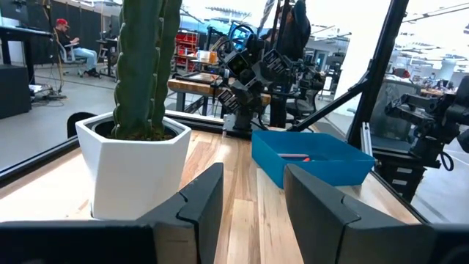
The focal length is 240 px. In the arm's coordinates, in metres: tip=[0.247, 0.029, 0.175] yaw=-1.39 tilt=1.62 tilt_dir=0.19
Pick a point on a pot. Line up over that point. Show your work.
Pot: pixel (135, 168)
Where the gripper would land: below the image
Offset right in the image ≈ -0.118 m
Offset up in the image ≈ 0.154 m
Image right, in the arm's axes = (cos(yaw), sin(yaw)) = (cos(-1.39), sin(-1.39)) = (0.180, -0.984)
Image up, in the arm's axes = (-sin(yaw), cos(yaw)) = (0.984, 0.180)
Move = offset right · image right + offset up · image up = -0.118 · (0.180, -0.984) + 0.154 · (0.984, 0.180) = (0.130, 0.144) m
Goal = tip + move = (0.247, 0.029) + (0.130, 0.144) = (0.377, 0.173) m
Length of the move = √(0.130² + 0.144²) = 0.194 m
Lined up already (within 0.02 m)? 0.194 ≥ 0.02, so no
